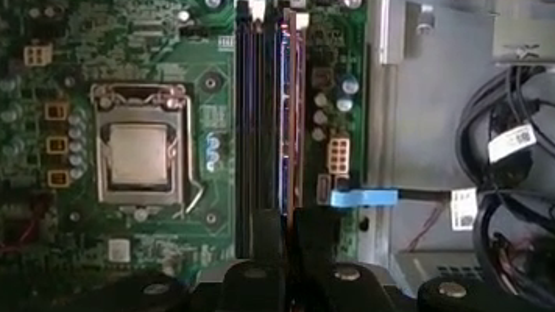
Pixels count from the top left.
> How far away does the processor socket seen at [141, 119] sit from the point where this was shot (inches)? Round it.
13
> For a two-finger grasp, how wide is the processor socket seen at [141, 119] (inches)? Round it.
2
